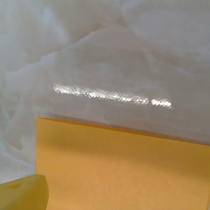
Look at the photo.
What depth does the camera see point (x=44, y=109) at? The z-distance from the camera to point (x=44, y=109) is 13.3 cm.
Distance from camera to the paper @ (x=124, y=178): does it exceed 23 cm? Reply YES or NO. NO
If you measured from the camera, would point (x=7, y=138) or point (x=76, y=154) be closer? Of point (x=7, y=138) and point (x=76, y=154), nearest the camera position is point (x=76, y=154).
